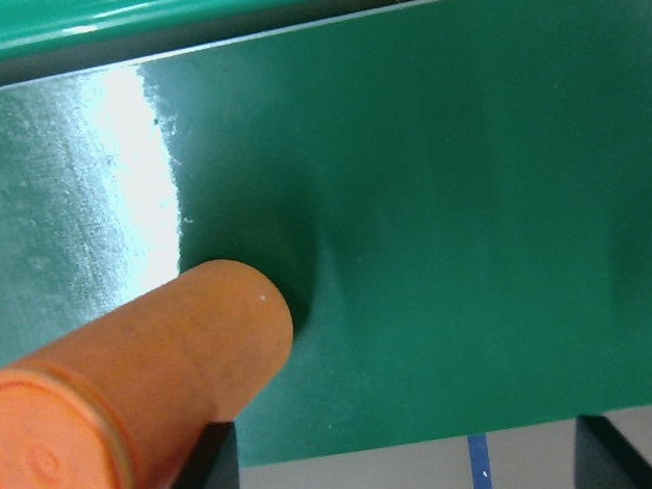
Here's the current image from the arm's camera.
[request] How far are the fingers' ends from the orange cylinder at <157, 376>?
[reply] approximately 0.071 meters
